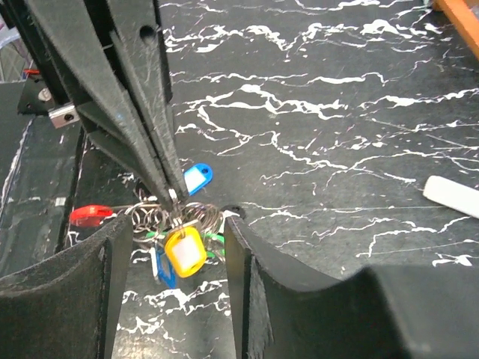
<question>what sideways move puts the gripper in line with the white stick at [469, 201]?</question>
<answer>24.7 cm to the right</answer>
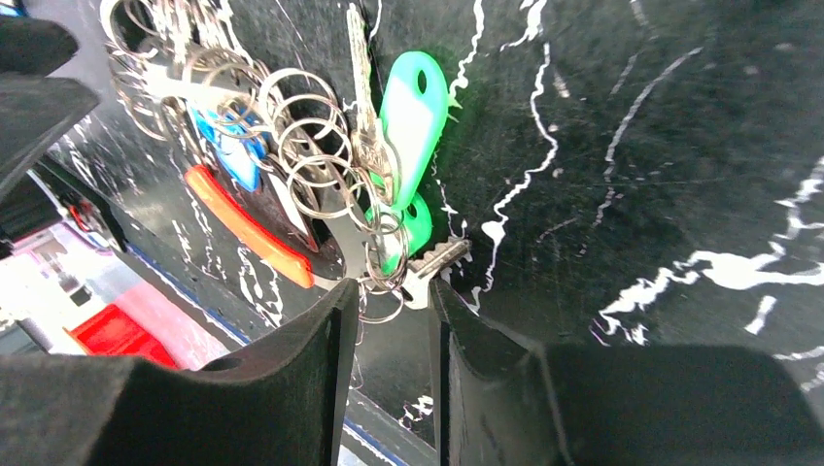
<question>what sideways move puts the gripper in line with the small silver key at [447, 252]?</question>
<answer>1.9 cm to the right</answer>
